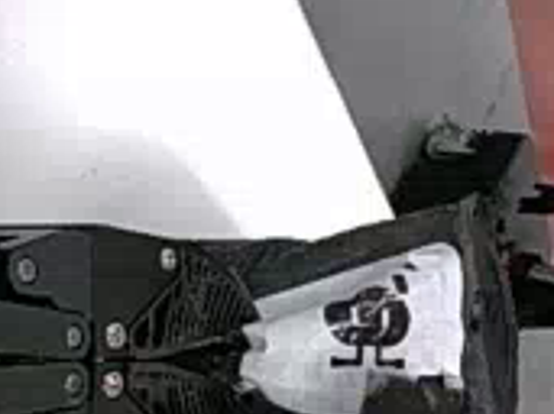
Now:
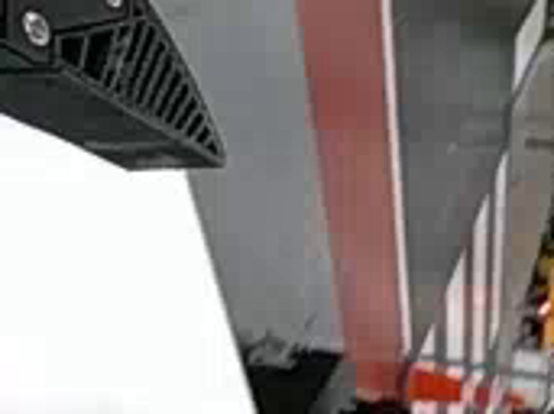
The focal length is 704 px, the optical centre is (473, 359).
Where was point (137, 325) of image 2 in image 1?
[191, 48]
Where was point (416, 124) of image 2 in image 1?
out of view
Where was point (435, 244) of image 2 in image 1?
out of view
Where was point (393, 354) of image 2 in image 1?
out of view
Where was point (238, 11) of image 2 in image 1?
out of view
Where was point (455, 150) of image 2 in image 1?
out of view
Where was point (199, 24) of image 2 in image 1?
out of view
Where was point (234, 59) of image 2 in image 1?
out of view
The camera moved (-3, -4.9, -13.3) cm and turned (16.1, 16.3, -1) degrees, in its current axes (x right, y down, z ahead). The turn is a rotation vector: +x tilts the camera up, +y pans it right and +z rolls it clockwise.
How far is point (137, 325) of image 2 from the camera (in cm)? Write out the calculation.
Match in image 1: (191, 48)
Lens distortion: small
Corrected for the turn = (191, 48) rotated by (-16.1, -16.3, 1) degrees = (-35, 226)
Disparity in x = -35 − 137 = -172 px
Pixels from centre = -35 − 473 = -508 px
Depth = (focal length × move right − pixels from centre × move ahead) ÷ disparity = (704 × (-3) − (-508) × (-13.3)) ÷ (-172) = (-2112 − 6756.4) ÷ (-172) = -8868.4 ÷ (-172) = 51.6 cm
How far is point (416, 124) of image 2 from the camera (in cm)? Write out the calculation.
Match in image 1: out of view, so can't triangulate
Depth ≈ 383.0 cm
